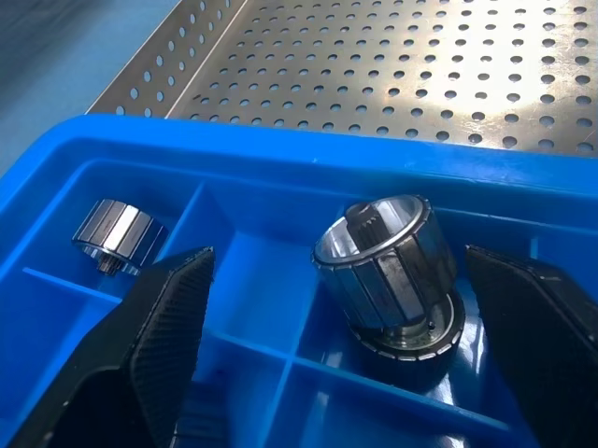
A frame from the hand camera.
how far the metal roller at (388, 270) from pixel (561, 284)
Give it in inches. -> approx. 1.4 in
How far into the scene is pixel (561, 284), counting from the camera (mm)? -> approx. 70 mm
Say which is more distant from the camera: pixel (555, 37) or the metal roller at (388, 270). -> pixel (555, 37)
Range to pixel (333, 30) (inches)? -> approx. 9.6 in
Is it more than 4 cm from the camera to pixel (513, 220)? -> yes
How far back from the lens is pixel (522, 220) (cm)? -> approx. 10.1 cm
